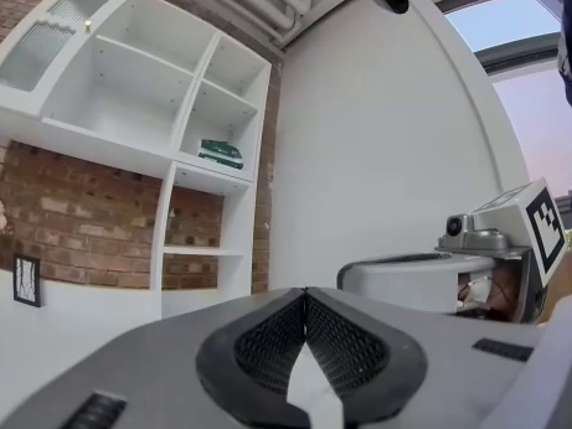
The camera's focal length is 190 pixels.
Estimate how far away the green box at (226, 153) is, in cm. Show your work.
Real size ~ 15.5 cm
Edge pixels: (200, 146), (242, 158)
Size in the image = sqrt((242 - 200)**2 + (158 - 146)**2) = 44 px
Distance = focal length * real size / size in the image = 190 * 15.5 / 44 = 66.9 cm
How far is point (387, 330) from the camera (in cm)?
5.4
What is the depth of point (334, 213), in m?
0.829
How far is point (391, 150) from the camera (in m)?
0.710
